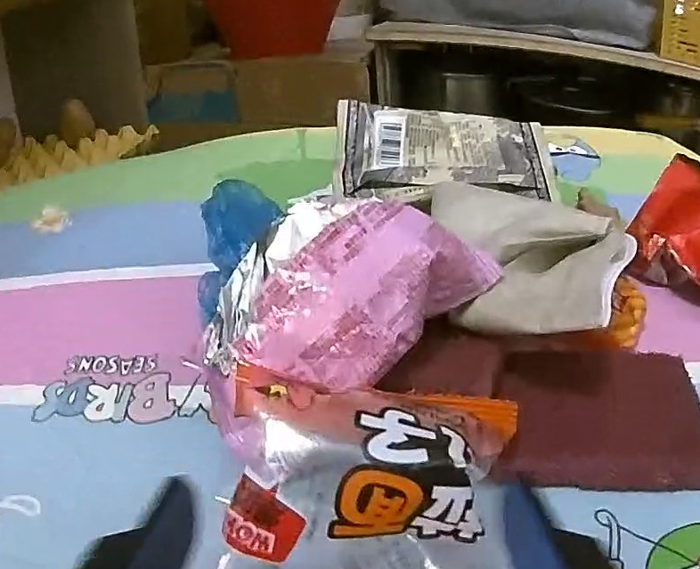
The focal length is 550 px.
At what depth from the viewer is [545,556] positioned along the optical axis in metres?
0.08

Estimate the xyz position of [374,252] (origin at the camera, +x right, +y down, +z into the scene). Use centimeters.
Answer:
(0.7, -1.0, 16.4)

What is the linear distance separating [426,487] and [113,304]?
225 mm

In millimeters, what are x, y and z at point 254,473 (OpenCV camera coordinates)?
(-20, 39, 108)

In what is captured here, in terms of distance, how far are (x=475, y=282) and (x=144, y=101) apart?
75.8 centimetres

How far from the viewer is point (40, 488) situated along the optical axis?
0.17 m

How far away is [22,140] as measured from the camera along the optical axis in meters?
0.84

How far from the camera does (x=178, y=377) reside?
22.4 cm

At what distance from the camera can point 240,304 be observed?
0.18m

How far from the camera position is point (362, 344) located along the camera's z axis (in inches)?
6.47

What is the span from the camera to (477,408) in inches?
6.27

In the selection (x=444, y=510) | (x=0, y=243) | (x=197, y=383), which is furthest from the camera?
(x=0, y=243)

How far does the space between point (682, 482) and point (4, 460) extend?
10.09 inches

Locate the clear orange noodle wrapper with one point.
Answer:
(371, 538)

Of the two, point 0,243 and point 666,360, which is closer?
point 666,360

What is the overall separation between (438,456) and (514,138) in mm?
253

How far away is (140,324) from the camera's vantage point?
260mm

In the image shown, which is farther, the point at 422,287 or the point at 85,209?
the point at 85,209
